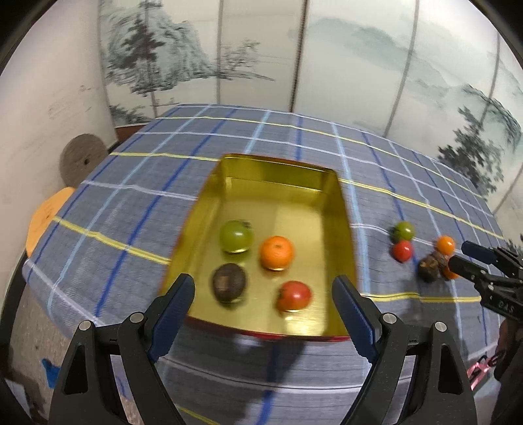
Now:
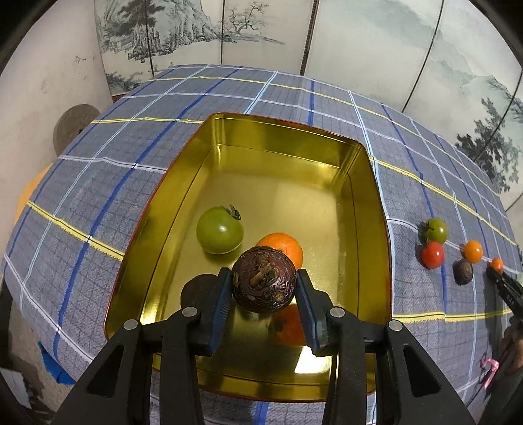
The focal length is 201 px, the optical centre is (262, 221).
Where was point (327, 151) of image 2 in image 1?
[311, 179]
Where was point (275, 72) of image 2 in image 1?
[267, 110]
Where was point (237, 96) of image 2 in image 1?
[238, 136]
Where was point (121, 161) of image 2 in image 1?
[149, 189]
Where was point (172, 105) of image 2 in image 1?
[184, 143]
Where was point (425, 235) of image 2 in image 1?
[393, 236]
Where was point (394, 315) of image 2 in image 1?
[368, 295]
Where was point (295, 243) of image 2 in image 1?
[288, 242]
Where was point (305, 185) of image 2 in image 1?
[294, 205]
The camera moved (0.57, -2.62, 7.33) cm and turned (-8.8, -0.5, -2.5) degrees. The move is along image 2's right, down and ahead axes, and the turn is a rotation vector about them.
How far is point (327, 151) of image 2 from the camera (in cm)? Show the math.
In image 1: (311, 179)
Lens distortion: too large to triangulate
Depth: about 21.7 cm
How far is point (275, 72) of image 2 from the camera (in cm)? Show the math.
In image 1: (267, 110)
Lens distortion: too large to triangulate
Depth: about 44.1 cm
